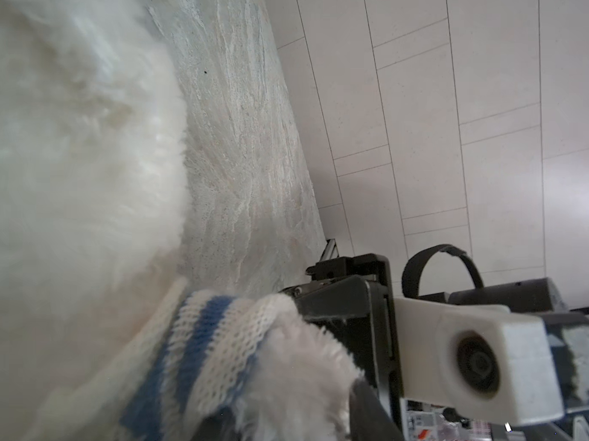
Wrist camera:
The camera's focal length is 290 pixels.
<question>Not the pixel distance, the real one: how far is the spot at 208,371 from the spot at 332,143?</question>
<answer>60.9 centimeters</answer>
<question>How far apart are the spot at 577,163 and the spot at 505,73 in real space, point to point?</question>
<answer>21.0 centimeters</answer>
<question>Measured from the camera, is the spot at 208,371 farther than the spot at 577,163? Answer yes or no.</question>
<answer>no</answer>
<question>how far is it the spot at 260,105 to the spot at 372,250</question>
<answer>43.5 centimeters</answer>
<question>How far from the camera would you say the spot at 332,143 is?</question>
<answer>64.9 centimeters</answer>
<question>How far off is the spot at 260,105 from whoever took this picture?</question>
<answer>43.6 centimeters</answer>
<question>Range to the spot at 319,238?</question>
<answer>60.9 centimeters</answer>
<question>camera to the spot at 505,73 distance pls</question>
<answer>52.5 centimeters</answer>
